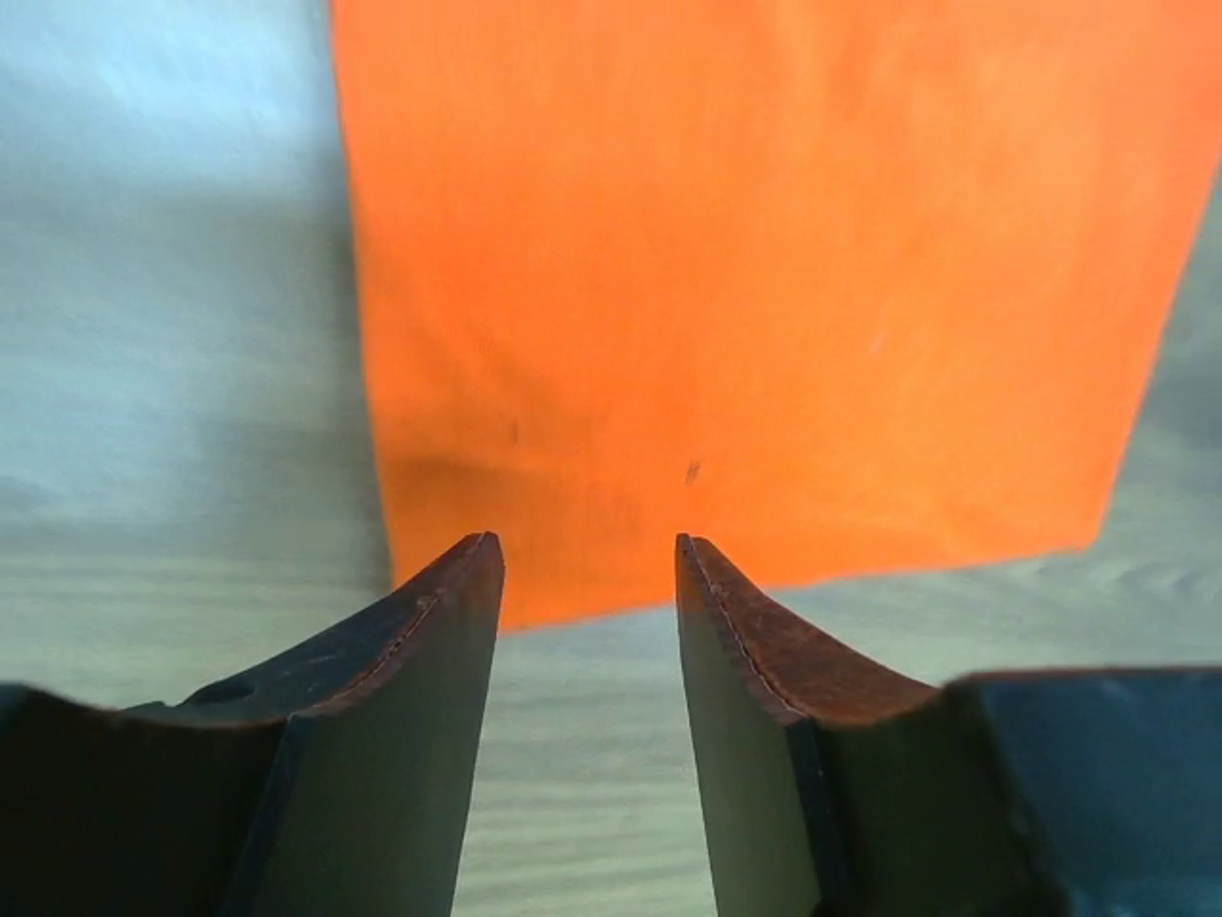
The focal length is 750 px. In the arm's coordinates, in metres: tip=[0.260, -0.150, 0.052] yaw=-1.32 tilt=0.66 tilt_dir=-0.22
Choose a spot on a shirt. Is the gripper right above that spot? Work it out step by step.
Shirt: at (764, 289)
Spot straight below the gripper: (533, 482)
Offset right in the image: about 0.063 m
Offset up in the image: about 0.046 m
Image right, in the arm's axes = (cos(yaw), sin(yaw)) = (cos(-1.32), sin(-1.32)) = (0.248, -0.969)
Image up, in the arm's axes = (-sin(yaw), cos(yaw)) = (0.969, 0.248)
Move = offset right * image right + offset up * image up = 0.063 * (0.248, -0.969) + 0.046 * (0.969, 0.248) = (0.060, -0.050) m
Target = tip + move = (0.260, -0.150) + (0.060, -0.050) = (0.320, -0.200) m
Length of the move = sqrt(0.060^2 + (-0.050)^2) = 0.078 m
Lined up (within 0.02 m)? 0.078 >= 0.02, so no
